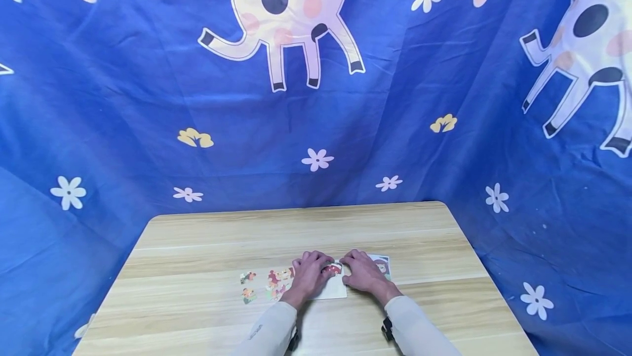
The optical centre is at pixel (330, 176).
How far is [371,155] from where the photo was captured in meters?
0.654

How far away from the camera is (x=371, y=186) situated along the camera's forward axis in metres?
0.766

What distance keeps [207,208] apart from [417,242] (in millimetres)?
677

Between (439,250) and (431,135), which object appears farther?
(439,250)

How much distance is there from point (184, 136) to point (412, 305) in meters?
0.623

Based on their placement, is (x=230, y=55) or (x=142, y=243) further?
(x=142, y=243)

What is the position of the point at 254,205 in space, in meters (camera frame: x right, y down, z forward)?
(-0.252, 0.106, 0.774)

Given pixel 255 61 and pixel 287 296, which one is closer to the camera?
pixel 255 61

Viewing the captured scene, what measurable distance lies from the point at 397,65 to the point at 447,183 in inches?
19.79

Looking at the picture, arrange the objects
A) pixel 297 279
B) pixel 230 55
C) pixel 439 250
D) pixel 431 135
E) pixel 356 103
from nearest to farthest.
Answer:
pixel 230 55 < pixel 356 103 < pixel 297 279 < pixel 431 135 < pixel 439 250

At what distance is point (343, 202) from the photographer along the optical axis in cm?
83.0

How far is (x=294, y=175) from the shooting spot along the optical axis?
66.3 cm

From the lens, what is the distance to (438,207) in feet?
2.833

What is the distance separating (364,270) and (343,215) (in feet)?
0.912

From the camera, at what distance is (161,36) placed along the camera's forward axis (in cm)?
36.4

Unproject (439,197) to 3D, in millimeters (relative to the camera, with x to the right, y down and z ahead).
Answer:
(398, 80, 850)

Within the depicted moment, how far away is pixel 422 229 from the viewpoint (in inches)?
30.46

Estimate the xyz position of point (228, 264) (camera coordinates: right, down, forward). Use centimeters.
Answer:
(-28.2, 26.4, 64.1)

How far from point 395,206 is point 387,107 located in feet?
1.488

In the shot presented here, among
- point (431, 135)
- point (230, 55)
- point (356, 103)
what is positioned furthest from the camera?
point (431, 135)

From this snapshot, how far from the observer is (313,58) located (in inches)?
17.88

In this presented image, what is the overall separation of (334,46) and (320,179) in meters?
0.372

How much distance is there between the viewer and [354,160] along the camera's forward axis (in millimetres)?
646
